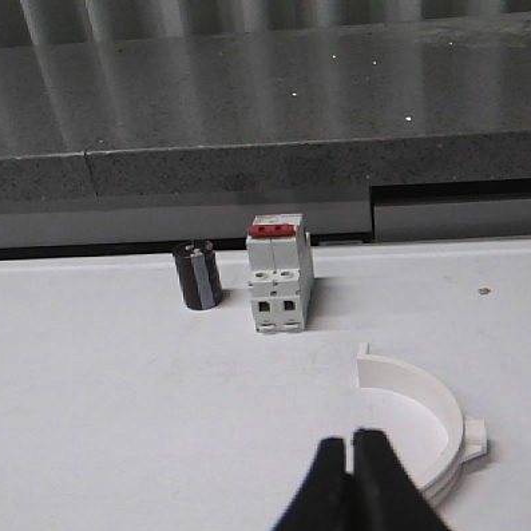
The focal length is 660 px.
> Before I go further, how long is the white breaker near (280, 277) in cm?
8.4
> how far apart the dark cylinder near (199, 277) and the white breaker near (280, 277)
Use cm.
7.6
